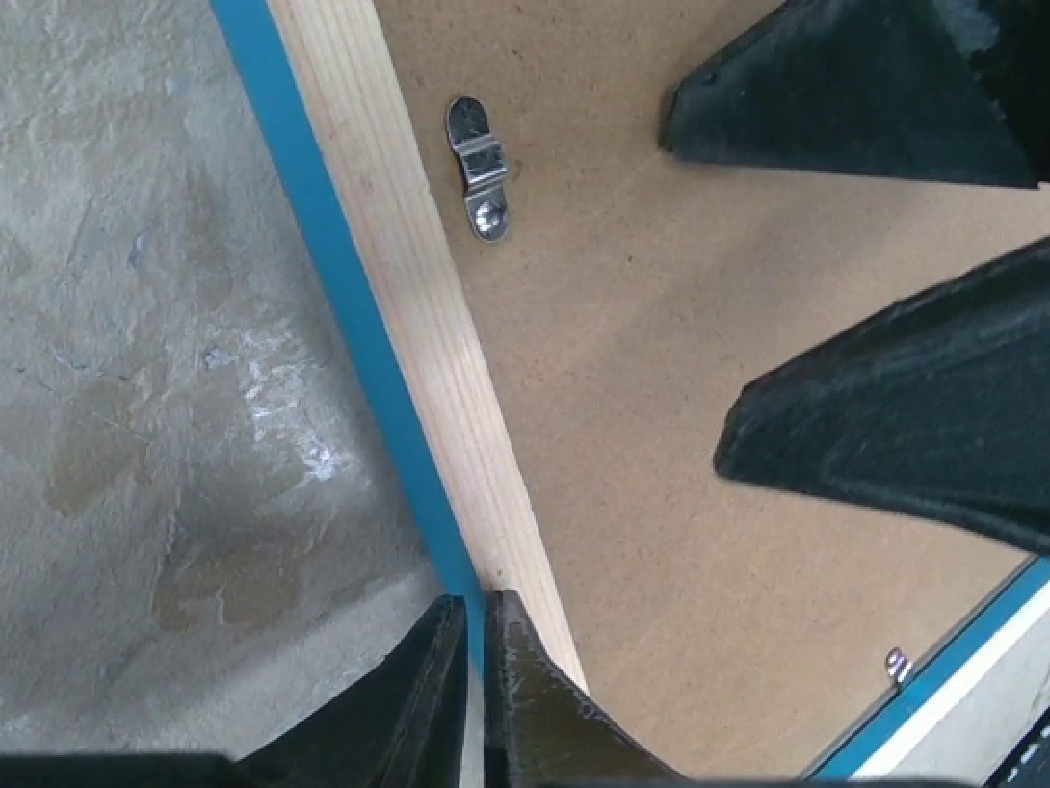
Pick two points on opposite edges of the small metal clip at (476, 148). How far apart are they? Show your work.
Actual size ≈ 2.4 cm
Edge pixels: (463, 96), (500, 240)
Size in pixels = √((500 - 463)² + (240 - 96)²) = 149 px
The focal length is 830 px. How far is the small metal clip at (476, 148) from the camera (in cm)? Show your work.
Depth = focal length · actual size / size in pixels = 830 · 2.4 / 149 = 13.4 cm
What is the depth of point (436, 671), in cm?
10.4
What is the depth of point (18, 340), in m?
0.114
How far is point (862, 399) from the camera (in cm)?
8.6
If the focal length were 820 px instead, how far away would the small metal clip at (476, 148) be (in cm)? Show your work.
Depth = focal length · actual size / size in pixels = 820 · 2.4 / 149 = 13.2 cm
